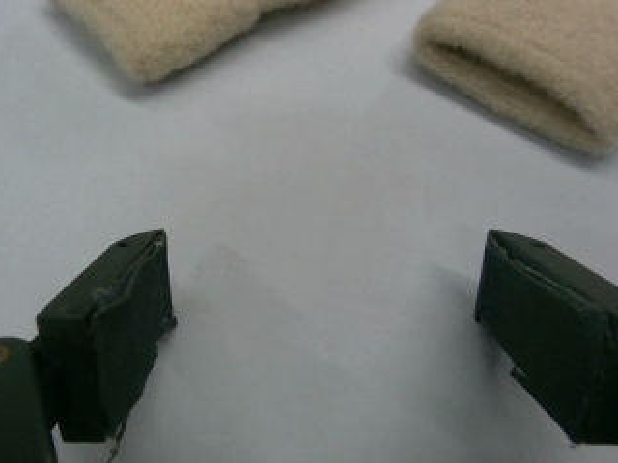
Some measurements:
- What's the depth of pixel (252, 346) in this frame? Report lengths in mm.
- Pixel (252, 346) sits 104 millimeters from the camera.
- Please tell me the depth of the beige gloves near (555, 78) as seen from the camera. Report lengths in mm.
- The estimated depth of the beige gloves near (555, 78) from the camera is 124 millimeters.
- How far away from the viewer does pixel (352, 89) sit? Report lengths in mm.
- Pixel (352, 89) lies at roughly 147 millimeters from the camera.
